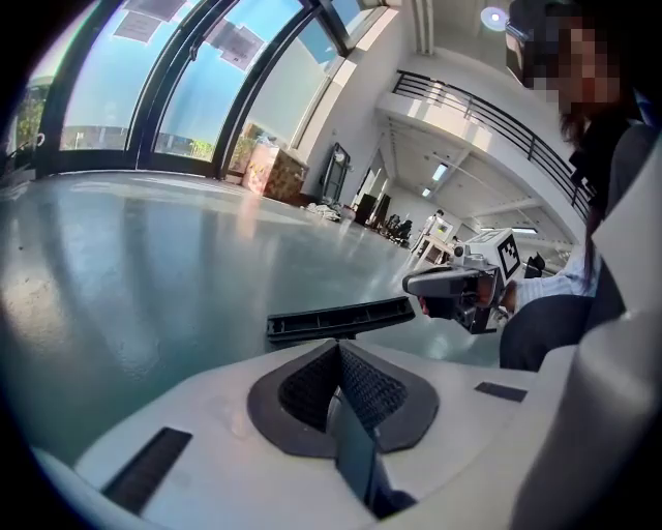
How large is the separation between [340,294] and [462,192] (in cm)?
617.9

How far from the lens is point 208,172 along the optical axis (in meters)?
1.144

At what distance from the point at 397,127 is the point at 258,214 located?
4.325m

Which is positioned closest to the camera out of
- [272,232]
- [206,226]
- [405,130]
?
[206,226]

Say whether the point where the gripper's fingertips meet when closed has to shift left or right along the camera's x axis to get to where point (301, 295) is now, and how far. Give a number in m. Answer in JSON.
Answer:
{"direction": "left", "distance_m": 0.098}

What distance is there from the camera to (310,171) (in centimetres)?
206.7

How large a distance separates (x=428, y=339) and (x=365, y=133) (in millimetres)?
3661

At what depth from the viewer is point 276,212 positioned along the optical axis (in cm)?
103.9

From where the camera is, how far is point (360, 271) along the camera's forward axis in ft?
2.374

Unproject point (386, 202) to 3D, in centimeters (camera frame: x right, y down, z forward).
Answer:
(228.4, -287.5, 681.8)

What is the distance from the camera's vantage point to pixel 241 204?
0.857 meters

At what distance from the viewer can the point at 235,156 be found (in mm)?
1349

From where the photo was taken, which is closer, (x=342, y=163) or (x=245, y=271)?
(x=245, y=271)

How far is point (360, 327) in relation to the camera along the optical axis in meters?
0.256

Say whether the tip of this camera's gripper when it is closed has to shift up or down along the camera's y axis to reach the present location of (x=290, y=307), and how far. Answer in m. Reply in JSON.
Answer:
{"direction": "down", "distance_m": 0.043}

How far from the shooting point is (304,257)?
594 mm

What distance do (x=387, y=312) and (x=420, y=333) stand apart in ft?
0.933

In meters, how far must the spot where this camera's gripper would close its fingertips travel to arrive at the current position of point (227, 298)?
0.275

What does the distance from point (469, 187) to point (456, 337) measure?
17.903 feet

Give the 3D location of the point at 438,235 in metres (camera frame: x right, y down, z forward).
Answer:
(2.178, -0.622, 3.019)

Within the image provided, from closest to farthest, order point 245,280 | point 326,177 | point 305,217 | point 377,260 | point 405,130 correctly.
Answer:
point 245,280 → point 377,260 → point 305,217 → point 326,177 → point 405,130

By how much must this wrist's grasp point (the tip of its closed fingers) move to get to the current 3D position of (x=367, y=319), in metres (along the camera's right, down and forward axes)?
(0.046, 0.044, 0.155)

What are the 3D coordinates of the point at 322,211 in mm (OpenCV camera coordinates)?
(-178, -636, 1831)

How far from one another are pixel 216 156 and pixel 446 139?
3971 millimetres

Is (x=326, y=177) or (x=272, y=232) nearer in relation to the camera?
(x=272, y=232)

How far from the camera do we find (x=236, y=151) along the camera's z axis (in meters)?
1.323

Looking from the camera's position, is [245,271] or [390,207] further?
[390,207]
